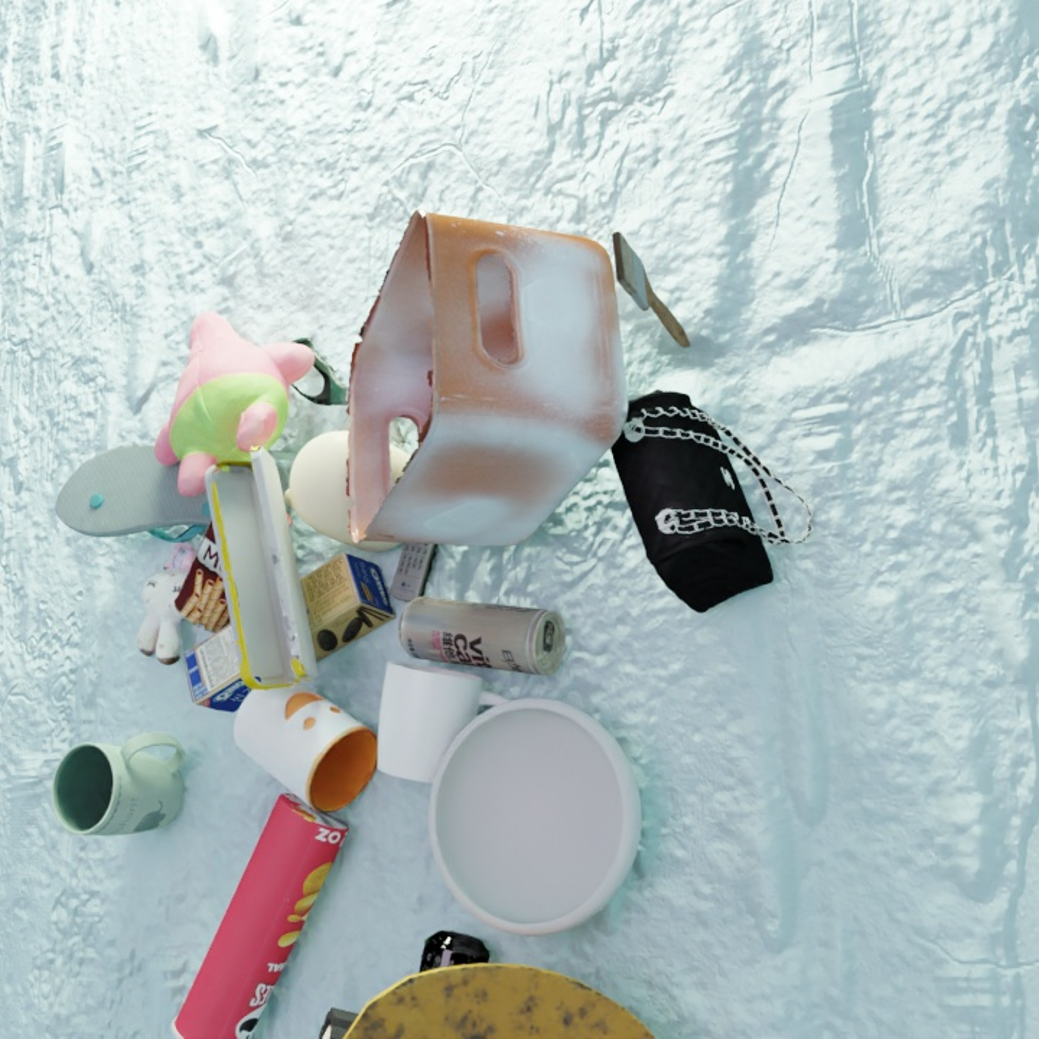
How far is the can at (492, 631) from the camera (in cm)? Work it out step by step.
Edge pixels: (398, 626), (566, 644)
Actual size ≈ 14.0 cm
Size in the image = √((566 − 398)² + (644 − 626)²) = 169 px
Focal length ≈ 1320 px
Distance = focal length × actual size ÷ size in the image = 1320 × 14.0 ÷ 169 = 109.3 cm
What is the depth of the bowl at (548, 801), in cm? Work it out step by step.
Edge pixels: (533, 698), (533, 934)
Actual size ≈ 18.3 cm
Size in the image = 934 − 698 = 236 px
Distance = focal length × actual size ÷ size in the image = 1320 × 18.3 ÷ 236 = 102.4 cm
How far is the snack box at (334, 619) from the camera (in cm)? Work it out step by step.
Edge pixels: (189, 688), (382, 575)
Actual size ≈ 20.5 cm
Size in the image = √((382 − 189)² + (688 − 575)²) = 224 px
Distance = focal length × actual size ÷ size in the image = 1320 × 20.5 ÷ 224 = 120.8 cm
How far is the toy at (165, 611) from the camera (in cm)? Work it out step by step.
Edge pixels: (180, 543), (162, 664)
Actual size ≈ 12.1 cm
Size in the image = √((180 − 162)² + (664 − 543)²) = 122 px
Distance = focal length × actual size ÷ size in the image = 1320 × 12.1 ÷ 122 = 130.9 cm
